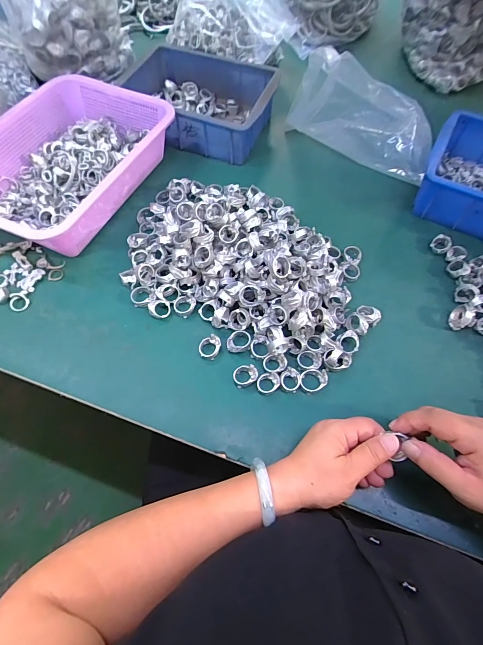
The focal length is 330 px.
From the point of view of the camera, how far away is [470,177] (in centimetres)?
50.9

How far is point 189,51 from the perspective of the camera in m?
0.59

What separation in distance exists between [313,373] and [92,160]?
1.455 feet

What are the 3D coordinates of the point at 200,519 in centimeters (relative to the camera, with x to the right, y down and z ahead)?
(-3.3, 15.9, 26.9)

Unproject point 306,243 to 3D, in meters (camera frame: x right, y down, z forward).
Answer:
(0.089, -0.108, 0.456)

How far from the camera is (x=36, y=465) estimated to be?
1.01m

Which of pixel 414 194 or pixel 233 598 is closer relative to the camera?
pixel 233 598

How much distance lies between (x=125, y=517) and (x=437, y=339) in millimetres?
398

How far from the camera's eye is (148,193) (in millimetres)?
530

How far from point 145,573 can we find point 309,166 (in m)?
0.58

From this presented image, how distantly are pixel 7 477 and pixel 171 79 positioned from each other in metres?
1.13

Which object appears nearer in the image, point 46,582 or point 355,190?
point 46,582

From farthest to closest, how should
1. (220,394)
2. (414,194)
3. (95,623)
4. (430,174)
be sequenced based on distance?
1. (414,194)
2. (430,174)
3. (220,394)
4. (95,623)

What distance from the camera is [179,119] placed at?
530 mm

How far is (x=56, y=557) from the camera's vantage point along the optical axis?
23.9 cm

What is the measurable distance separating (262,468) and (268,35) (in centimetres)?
72.4

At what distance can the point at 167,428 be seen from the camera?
1.197 ft

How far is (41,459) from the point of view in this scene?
3.360ft

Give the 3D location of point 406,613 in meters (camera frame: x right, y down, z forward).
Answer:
(0.088, 0.155, 0.178)

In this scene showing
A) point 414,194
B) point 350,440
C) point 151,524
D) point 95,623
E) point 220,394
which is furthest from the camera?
point 414,194

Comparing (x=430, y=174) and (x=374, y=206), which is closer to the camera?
(x=430, y=174)

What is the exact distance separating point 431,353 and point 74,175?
547mm

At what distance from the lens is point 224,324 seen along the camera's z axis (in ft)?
1.38
